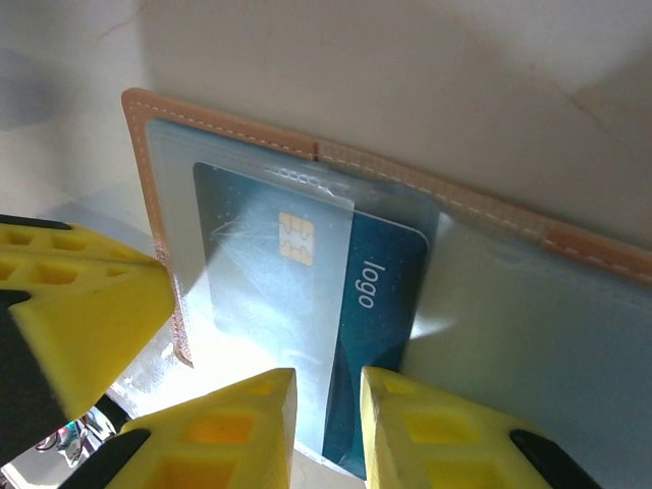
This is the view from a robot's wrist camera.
(1) Say which is nearer to the lens: point (245, 128) or point (563, 228).
[A] point (563, 228)
[B] point (245, 128)
Solution: A
(2) How do point (356, 440) and point (462, 276) compare, which is closer to the camera?
[A] point (462, 276)
[B] point (356, 440)
Solution: A
(3) Report the point-to-point distance between the blue credit card at pixel (349, 294) and point (462, 276).
[A] 45mm
[B] 25mm
[C] 80mm
Solution: B
(4) What's the distance from my viewpoint to the blue credit card at pixel (349, 294)?
[A] 160mm
[B] 88mm
Solution: B
(5) In this picture, how far from the camera is point (371, 449)?
[A] 44mm
[B] 78mm
Solution: B
(6) Guess how far point (382, 307) is from the lens.
[A] 85mm
[B] 144mm
[C] 244mm
Solution: A
(7) Point (508, 399) closer than 100mm to the lens?
[A] No
[B] Yes
Solution: B
